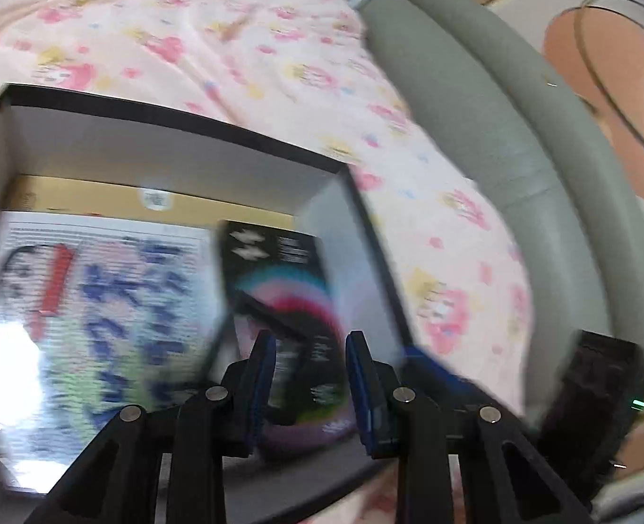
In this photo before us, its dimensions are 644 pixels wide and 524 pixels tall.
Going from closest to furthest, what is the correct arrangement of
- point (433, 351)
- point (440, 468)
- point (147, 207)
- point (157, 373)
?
point (440, 468) < point (157, 373) < point (147, 207) < point (433, 351)

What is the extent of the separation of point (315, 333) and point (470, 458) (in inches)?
6.93

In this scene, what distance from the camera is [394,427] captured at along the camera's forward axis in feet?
0.224

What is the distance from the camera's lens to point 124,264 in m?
0.148

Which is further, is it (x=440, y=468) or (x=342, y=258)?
(x=342, y=258)

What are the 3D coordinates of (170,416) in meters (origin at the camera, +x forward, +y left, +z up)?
(0.064, 0.042, -0.043)

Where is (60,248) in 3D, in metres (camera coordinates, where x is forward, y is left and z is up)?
(0.118, 0.154, 0.009)

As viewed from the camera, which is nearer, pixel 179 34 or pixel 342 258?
pixel 342 258

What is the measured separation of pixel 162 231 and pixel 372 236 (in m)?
0.161

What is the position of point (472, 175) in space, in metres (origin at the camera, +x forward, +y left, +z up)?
(0.601, -0.359, 0.204)

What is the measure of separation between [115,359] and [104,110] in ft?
0.485

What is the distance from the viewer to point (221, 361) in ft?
0.551

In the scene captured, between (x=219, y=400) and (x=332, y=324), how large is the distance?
0.177 m

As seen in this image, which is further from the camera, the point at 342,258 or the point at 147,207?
the point at 342,258

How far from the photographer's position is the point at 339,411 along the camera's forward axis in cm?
20.2

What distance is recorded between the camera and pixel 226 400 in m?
0.072

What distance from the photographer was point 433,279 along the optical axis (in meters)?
0.332

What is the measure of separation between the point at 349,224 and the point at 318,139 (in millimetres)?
172

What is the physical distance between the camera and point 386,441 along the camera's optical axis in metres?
0.065

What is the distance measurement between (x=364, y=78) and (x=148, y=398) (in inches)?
25.05

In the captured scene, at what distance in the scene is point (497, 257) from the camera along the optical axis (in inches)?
15.33

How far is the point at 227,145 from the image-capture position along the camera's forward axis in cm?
18.9

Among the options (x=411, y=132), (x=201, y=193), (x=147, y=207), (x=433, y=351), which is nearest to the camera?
(x=147, y=207)
